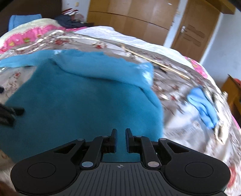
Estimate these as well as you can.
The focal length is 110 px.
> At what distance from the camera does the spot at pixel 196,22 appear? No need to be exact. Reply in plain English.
Roughly 61 in from the viewpoint.
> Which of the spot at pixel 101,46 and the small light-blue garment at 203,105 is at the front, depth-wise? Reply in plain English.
The small light-blue garment at 203,105 is closer.
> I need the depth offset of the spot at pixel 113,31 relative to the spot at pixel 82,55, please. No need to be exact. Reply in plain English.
It's 19 in farther away.
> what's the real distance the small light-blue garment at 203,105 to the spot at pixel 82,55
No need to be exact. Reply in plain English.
The distance is about 20 in.
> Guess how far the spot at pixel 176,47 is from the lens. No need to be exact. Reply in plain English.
Close to 83 in.
